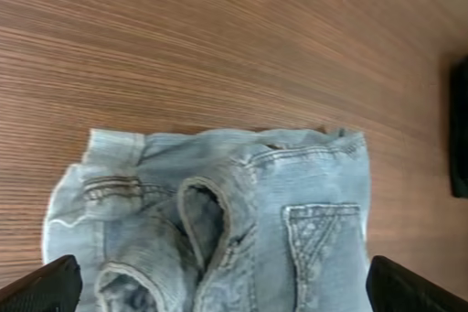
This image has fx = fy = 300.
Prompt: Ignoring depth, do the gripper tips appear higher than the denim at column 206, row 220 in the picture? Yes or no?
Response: no

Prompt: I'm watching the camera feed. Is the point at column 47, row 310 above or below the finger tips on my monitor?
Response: below

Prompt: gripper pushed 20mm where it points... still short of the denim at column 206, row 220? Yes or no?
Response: yes

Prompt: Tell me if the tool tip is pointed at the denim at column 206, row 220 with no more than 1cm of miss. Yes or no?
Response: no

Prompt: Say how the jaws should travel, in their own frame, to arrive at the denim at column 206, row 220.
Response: 10mm to the left, 23mm down and 57mm forward

